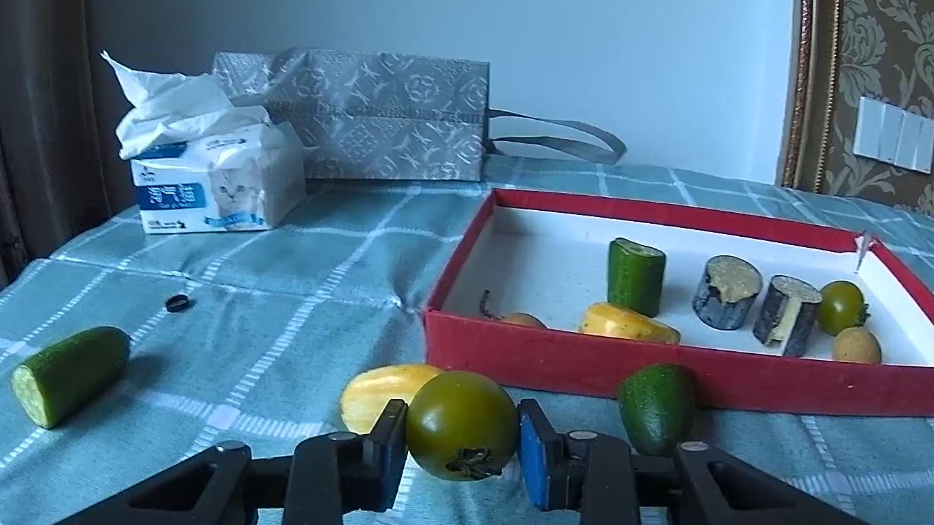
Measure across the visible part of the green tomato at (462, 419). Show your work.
Physical span: about 3.1 cm
Edges: (462, 371), (462, 480)
Span in the image = 480 - 371 = 109 px
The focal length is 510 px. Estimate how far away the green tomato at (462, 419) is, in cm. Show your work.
Distance = focal length * physical span / span in the image = 510 * 3.1 / 109 = 14.5 cm
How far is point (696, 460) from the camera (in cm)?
8.7
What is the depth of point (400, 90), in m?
0.463
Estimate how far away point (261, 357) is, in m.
0.245
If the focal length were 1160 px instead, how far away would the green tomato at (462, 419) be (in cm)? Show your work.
Distance = focal length * physical span / span in the image = 1160 * 3.1 / 109 = 33.0 cm
